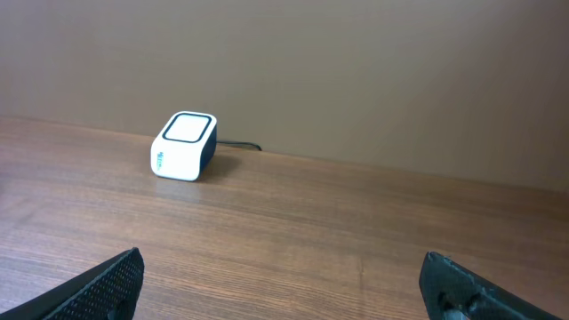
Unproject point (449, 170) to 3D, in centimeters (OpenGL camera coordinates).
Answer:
(34.7, -2.3, -59.4)

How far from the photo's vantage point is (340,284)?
0.328 metres

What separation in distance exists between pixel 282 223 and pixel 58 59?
616 millimetres

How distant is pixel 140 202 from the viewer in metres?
0.435

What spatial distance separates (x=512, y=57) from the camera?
0.489 m

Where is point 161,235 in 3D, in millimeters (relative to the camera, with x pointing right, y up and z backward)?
(-157, -99, -374)

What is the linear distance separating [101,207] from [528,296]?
563 mm

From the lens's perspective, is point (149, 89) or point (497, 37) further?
point (149, 89)

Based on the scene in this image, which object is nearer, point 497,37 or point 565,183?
point 497,37

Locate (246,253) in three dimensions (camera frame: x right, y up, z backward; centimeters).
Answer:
(-4.4, -11.8, -35.7)

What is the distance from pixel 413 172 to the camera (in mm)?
608

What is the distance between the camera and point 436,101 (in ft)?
1.774

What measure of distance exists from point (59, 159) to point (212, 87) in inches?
12.54

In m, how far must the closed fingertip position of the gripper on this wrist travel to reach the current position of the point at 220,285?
0.248

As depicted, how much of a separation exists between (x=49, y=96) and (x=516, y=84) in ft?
3.196

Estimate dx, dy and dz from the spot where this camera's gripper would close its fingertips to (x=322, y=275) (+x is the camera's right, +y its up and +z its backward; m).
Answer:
(0.048, -0.102, -0.243)

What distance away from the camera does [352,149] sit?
60.9cm

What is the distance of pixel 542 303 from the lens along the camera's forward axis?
326 millimetres

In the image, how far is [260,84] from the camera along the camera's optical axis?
581 mm

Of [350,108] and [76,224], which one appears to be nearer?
[76,224]

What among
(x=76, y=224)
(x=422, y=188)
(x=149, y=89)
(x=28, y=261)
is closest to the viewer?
(x=28, y=261)

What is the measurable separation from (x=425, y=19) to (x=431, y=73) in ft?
0.307

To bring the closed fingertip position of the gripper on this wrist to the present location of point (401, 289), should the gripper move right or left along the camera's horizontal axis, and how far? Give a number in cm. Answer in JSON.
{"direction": "right", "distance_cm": 13.7}

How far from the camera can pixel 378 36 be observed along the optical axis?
50.9 cm

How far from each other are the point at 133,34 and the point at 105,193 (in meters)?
0.331

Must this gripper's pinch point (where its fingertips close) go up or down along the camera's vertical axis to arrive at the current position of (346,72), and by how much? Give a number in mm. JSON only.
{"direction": "up", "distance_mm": 198}

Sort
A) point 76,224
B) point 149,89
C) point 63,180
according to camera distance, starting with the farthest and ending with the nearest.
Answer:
point 149,89 → point 63,180 → point 76,224
